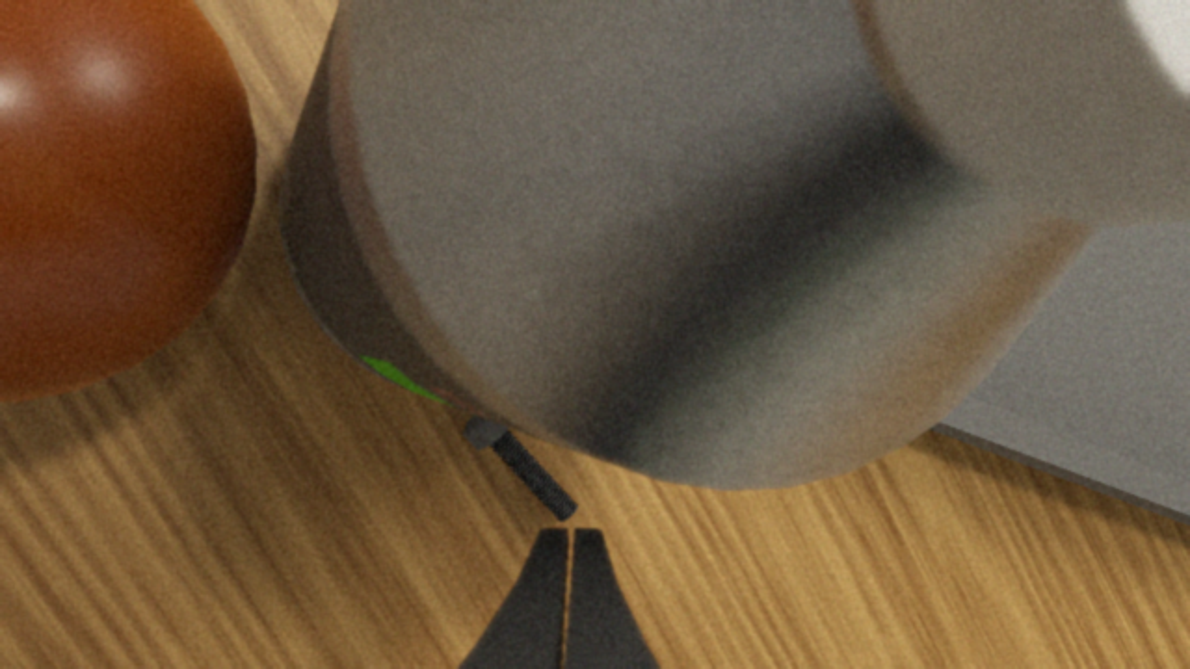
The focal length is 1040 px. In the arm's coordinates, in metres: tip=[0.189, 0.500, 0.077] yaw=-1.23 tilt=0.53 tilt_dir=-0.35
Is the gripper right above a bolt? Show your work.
Bolt: pixel (521, 465)
Spot straight below the gripper: (437, 455)
Gap right in the picture ≈ 0.015 m
Gap up in the picture ≈ -0.002 m
Picture right, in the arm's axes = (cos(yaw), sin(yaw)) = (cos(-1.23), sin(-1.23)) = (0.334, -0.942)
Picture up, in the arm's axes = (-sin(yaw), cos(yaw)) = (0.942, 0.334)
Move = gap right × picture right + gap up × picture up = 0.015 × (0.334, -0.942) + (-0.002) × (0.942, 0.334) = (0.003, -0.015) m
New position = tip + move = (0.189, 0.500) + (0.003, -0.015) = (0.192, 0.485) m
Length of the move = √(0.003² + (-0.015)²) = 0.015 m
Lined up (within 0.02 m)? 0.015 < 0.02, so yes
